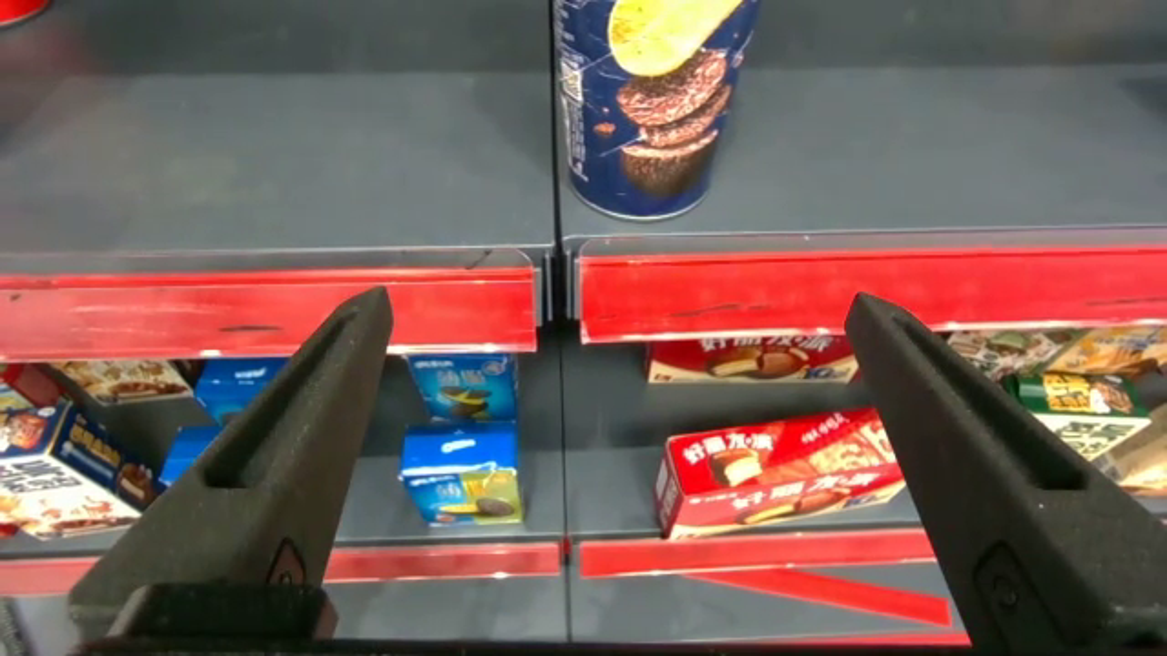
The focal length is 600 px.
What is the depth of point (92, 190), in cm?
27.4
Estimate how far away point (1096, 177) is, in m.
0.281
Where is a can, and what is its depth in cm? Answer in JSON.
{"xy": [650, 51], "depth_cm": 20.8}
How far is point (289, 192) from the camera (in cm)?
27.2
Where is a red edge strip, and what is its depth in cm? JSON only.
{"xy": [533, 558], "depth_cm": 55.0}
